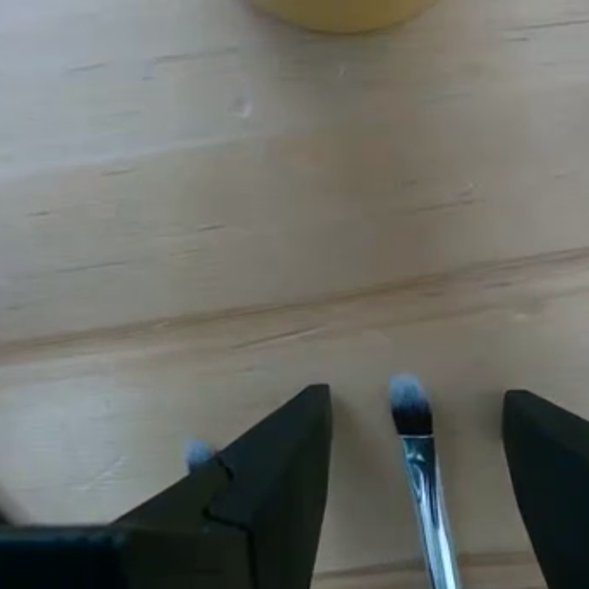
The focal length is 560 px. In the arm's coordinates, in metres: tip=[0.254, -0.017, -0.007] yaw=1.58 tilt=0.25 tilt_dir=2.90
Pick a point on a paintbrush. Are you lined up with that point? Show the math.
Paintbrush: pixel (418, 481)
Where the gripper would land: (418, 411)
Gap right in the image ≈ -0.001 m
Gap up in the image ≈ -0.012 m
Image right, in the arm's axes = (cos(yaw), sin(yaw)) = (cos(1.58), sin(1.58)) = (-0.009, 1.000)
Image up, in the arm's axes = (-sin(yaw), cos(yaw)) = (-1.000, -0.009)
Move = gap right * image right + gap up * image up = -0.001 * (-0.009, 1.000) + (-0.012) * (-1.000, -0.009) = (0.012, -0.001) m
Target = tip + move = (0.254, -0.017) + (0.012, -0.001) = (0.266, -0.018) m
Length of the move = sqrt(0.012^2 + (-0.001)^2) = 0.012 m
Lined up (within 0.02 m)? 0.012 < 0.02, so yes
